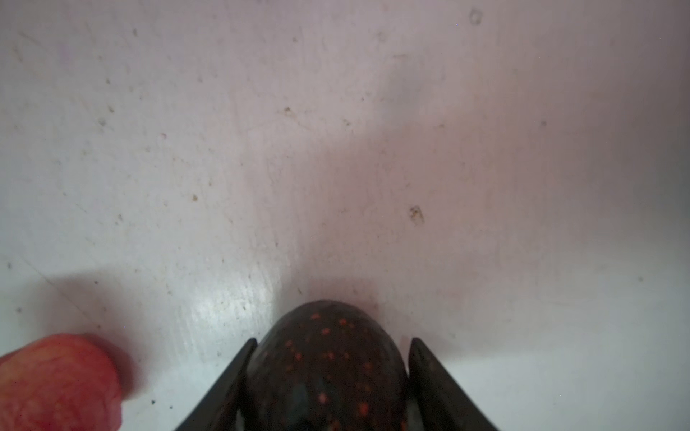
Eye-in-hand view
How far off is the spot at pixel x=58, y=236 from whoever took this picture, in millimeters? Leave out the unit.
100

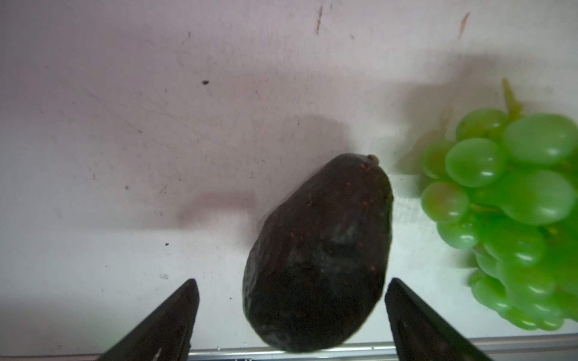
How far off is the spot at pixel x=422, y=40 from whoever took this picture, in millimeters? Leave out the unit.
92

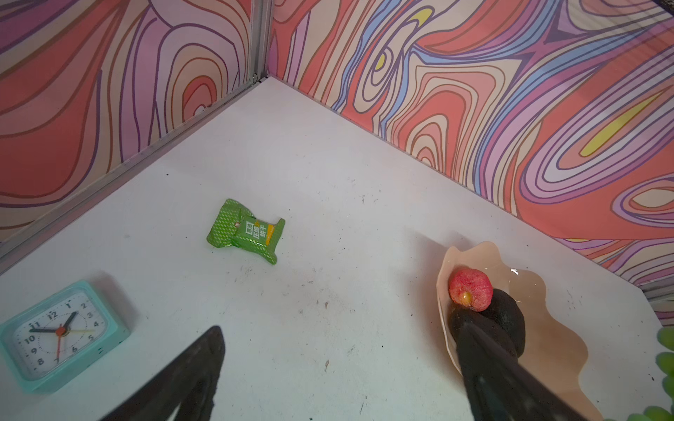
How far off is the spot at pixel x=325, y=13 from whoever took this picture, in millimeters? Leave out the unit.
498

